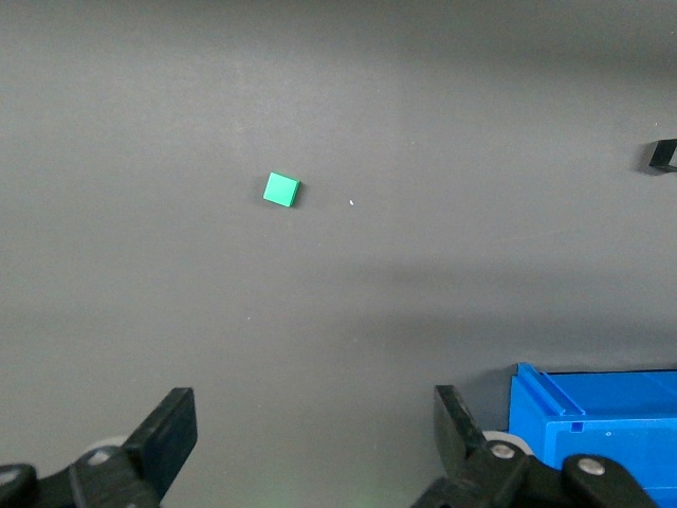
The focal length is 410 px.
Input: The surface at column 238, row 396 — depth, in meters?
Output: 0.632 meters.
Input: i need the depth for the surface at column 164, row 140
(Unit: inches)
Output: 21.6 inches.
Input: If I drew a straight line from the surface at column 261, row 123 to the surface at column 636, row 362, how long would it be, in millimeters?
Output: 650 millimeters.
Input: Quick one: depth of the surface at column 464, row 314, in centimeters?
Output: 60.0 centimeters.
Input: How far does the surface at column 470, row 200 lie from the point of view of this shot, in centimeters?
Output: 56.4 centimeters.
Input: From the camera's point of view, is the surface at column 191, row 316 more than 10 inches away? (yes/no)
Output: Yes.
